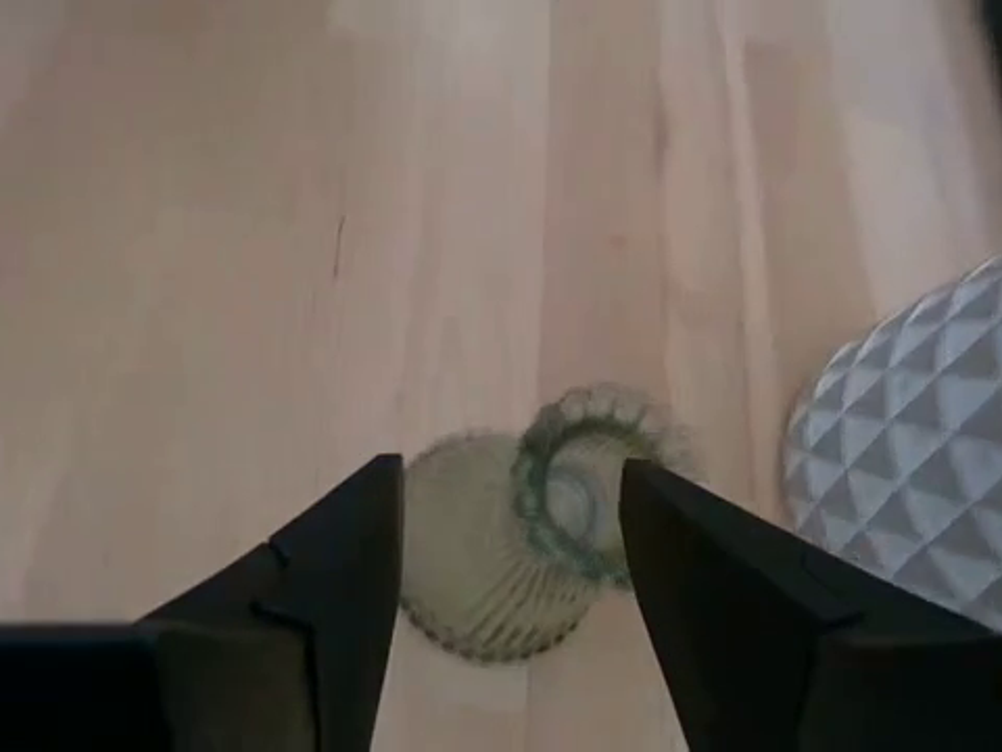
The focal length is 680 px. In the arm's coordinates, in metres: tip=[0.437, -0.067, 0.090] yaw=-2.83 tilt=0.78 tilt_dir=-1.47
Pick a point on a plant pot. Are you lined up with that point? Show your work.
Plant pot: pixel (982, 437)
Going straight down, the gripper lands at: (422, 564)
Gap right in the picture ≈ 0.124 m
Gap up in the picture ≈ 0.024 m
Picture right, in the arm's axes = (cos(yaw), sin(yaw)) = (cos(-2.83), sin(-2.83)) = (-0.952, -0.307)
Picture up, in the arm's axes = (-sin(yaw), cos(yaw)) = (0.307, -0.952)
Move = gap right × picture right + gap up × picture up = 0.124 × (-0.952, -0.307) + 0.024 × (0.307, -0.952) = (-0.111, -0.061) m
New position = tip + move = (0.437, -0.067) + (-0.111, -0.061) = (0.326, -0.128) m
Distance to move = √((-0.111)² + (-0.061)²) = 0.127 m
Lined up (within 0.02 m)? 0.127 ≥ 0.02, so no
